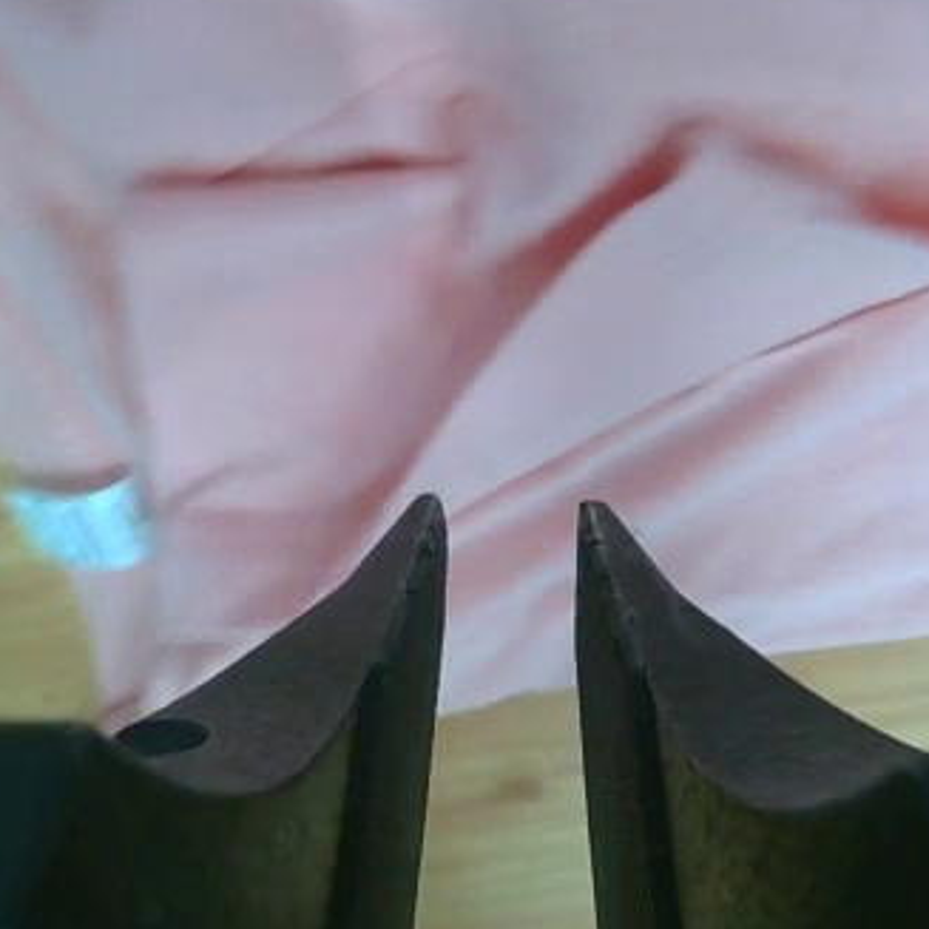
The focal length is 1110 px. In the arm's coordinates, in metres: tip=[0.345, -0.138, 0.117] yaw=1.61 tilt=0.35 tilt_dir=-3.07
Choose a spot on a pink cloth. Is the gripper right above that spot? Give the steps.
Pink cloth: at (859, 169)
Spot straight below the gripper: (517, 262)
Offset right in the image ≈ 0.066 m
Offset up in the image ≈ 0.021 m
Image right, in the arm's axes = (cos(yaw), sin(yaw)) = (cos(1.61), sin(1.61)) = (-0.039, 0.999)
Image up, in the arm's axes = (-sin(yaw), cos(yaw)) = (-0.999, -0.039)
Move = offset right · image right + offset up · image up = 0.066 · (-0.039, 0.999) + 0.021 · (-0.999, -0.039) = (-0.024, 0.065) m
New position = tip + move = (0.345, -0.138) + (-0.024, 0.065) = (0.321, -0.073) m
Distance to move = √((-0.024)² + 0.065²) = 0.069 m
Lined up (within 0.02 m)? 0.069 ≥ 0.02, so no
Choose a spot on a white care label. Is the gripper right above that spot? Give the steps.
White care label: at (95, 529)
Spot straight below the gripper: (517, 262)
Offset right in the image ≈ -0.104 m
Offset up in the image ≈ -0.076 m
Image right, in the arm's axes = (cos(yaw), sin(yaw)) = (cos(1.61), sin(1.61)) = (-0.039, 0.999)
Image up, in the arm's axes = (-sin(yaw), cos(yaw)) = (-0.999, -0.039)
Move = offset right · image right + offset up · image up = -0.104 · (-0.039, 0.999) + (-0.076) · (-0.999, -0.039) = (0.080, -0.101) m
New position = tip + move = (0.345, -0.138) + (0.080, -0.101) = (0.425, -0.239) m
Distance to move = √(0.080² + (-0.101)²) = 0.129 m
Lined up (within 0.02 m)? 0.129 ≥ 0.02, so no
